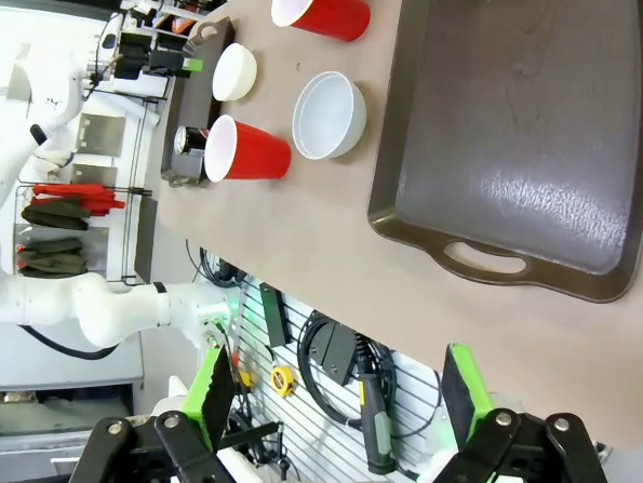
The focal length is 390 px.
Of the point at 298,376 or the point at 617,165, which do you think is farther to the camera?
the point at 298,376

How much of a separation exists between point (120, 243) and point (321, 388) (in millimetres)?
4008

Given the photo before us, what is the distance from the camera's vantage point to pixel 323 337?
72.9 centimetres

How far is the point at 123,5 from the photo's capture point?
2604mm

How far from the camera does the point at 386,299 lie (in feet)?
1.469

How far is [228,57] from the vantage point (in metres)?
0.685

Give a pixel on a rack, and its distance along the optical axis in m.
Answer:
[338,365], 0.696 m

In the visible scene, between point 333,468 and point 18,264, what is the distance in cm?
399.6

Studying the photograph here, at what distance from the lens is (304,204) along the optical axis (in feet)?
1.859

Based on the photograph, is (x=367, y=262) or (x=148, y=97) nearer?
(x=367, y=262)

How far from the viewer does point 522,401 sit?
0.312 meters

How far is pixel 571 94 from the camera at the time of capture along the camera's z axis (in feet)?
0.930

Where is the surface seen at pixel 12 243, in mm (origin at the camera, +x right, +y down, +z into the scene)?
(-3224, 17, 3186)

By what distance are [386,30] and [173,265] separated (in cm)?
329.3

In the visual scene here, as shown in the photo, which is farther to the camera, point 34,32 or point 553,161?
point 34,32

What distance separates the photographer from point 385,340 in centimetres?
44.6

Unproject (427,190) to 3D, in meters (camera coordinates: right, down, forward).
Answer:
(0.113, -0.055, 0.408)

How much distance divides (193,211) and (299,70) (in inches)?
17.63
